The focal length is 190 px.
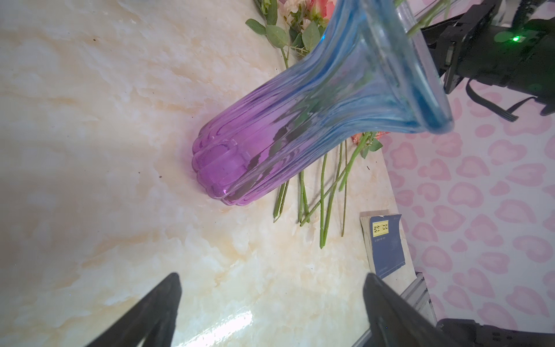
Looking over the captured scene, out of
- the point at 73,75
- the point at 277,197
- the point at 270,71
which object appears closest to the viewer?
the point at 73,75

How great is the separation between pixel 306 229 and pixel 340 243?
3.85 inches

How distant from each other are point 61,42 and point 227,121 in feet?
0.584

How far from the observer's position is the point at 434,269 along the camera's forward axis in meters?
0.599

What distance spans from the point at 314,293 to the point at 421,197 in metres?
0.542

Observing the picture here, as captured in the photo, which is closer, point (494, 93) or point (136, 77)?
point (136, 77)

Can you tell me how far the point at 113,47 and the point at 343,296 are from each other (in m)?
0.474

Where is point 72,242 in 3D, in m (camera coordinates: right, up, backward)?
(-0.160, -0.052, -0.158)

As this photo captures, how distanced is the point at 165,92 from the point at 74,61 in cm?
8.0

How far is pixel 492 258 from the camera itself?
20.24 inches

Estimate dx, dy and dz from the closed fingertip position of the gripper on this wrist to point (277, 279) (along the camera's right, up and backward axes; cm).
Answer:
(1.1, -8.7, -17.7)

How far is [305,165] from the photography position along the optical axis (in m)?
0.168

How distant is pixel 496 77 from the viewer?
0.242 meters

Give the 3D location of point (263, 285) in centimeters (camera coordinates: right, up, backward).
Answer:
(-0.9, -13.7, -25.4)

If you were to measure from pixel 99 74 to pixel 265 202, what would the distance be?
0.770 feet

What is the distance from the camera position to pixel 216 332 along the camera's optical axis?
206 mm

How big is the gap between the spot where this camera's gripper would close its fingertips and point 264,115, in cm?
11.0

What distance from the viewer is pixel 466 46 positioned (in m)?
0.246

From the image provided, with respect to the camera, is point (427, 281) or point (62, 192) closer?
point (62, 192)

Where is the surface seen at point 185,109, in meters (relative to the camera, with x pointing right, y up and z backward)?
(-0.109, 0.077, -0.249)

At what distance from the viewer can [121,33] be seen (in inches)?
8.80

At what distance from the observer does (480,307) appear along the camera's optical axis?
528mm

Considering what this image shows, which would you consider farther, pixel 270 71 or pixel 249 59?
pixel 270 71

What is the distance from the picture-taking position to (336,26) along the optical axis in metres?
0.099

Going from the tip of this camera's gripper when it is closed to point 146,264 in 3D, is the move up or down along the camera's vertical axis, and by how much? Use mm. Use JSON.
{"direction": "down", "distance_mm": 29}

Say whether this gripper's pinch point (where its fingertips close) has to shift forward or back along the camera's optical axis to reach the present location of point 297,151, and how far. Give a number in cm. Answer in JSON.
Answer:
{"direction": "forward", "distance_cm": 6.2}

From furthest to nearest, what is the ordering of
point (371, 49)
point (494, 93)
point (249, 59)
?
point (494, 93)
point (249, 59)
point (371, 49)
